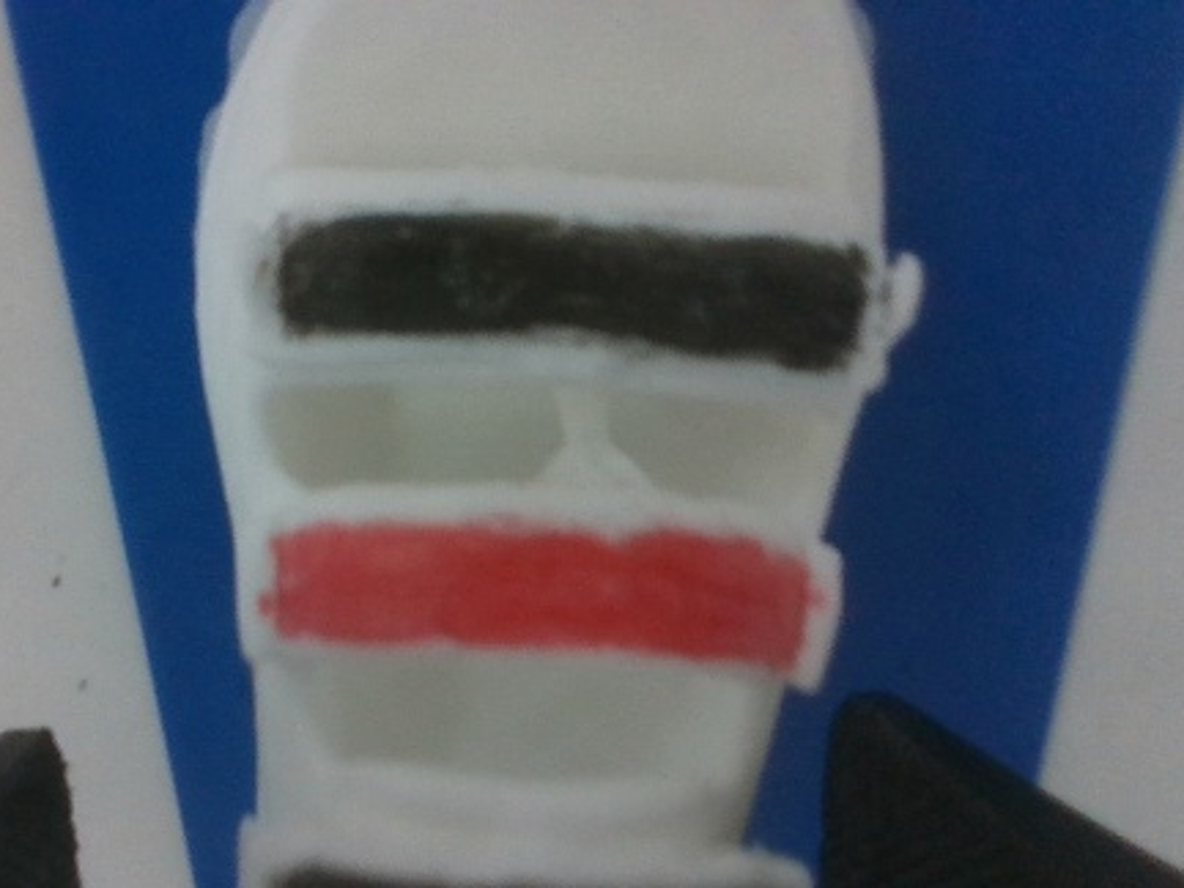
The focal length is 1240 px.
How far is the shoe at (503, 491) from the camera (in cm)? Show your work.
Physical size ~ 4.3 cm
Edge pixels: (226, 491), (829, 491)
Size in the image = 829 - 226 = 603 px
Distance from the camera = focal length * physical size / size in the image = 1240 * 4.3 / 603 = 8.8 cm
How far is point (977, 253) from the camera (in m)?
0.111
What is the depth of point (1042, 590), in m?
0.129
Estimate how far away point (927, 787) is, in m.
0.098
